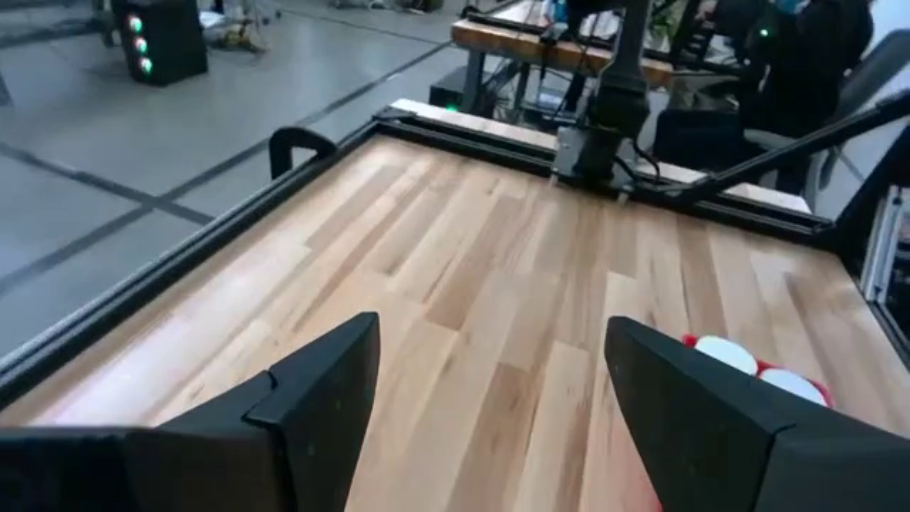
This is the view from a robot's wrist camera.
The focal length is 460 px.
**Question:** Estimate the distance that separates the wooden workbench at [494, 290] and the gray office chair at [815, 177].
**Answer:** 191.1 cm

